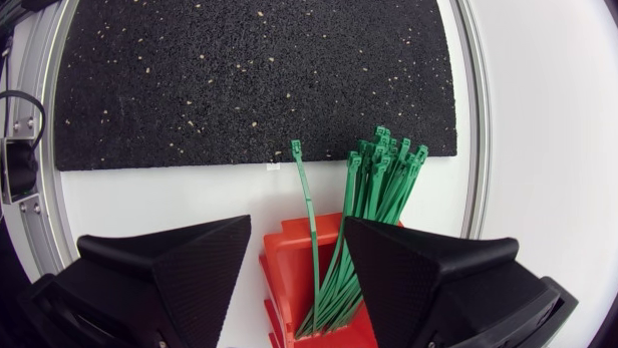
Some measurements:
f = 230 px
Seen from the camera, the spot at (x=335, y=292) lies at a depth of 23.0 centimeters.
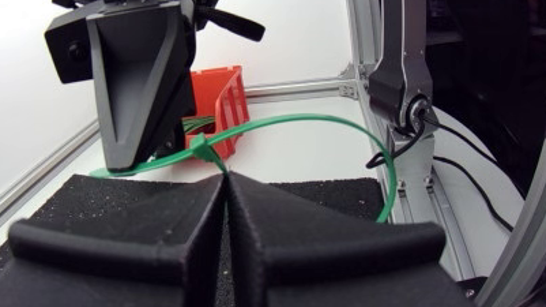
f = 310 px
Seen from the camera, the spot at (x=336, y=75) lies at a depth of 77.4 centimeters.
